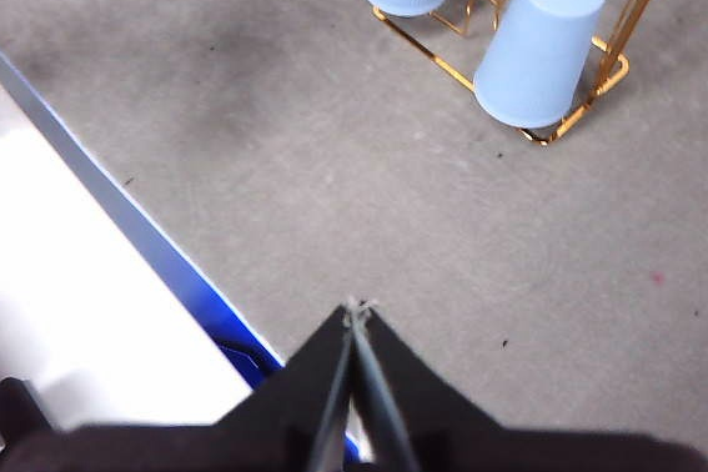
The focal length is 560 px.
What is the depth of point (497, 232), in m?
0.468
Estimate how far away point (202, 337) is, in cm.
43.7
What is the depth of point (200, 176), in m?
0.499
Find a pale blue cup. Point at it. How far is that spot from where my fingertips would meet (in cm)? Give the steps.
Where the fingertips would meet: pixel (364, 344), depth ≈ 12.3 cm
Pale blue cup: pixel (528, 73), depth ≈ 41.6 cm
Forward = object depth − fingertip depth = 41.6 − 12.3 = 29.3 cm
Right of the fingertips ≈ 12.4 cm
Down from the fingertips ≈ -13.0 cm
Straight-line distance = √(forward² + right² + down²) = √(29.3² + 12.4² + (-13.0)²) = 34.4 cm
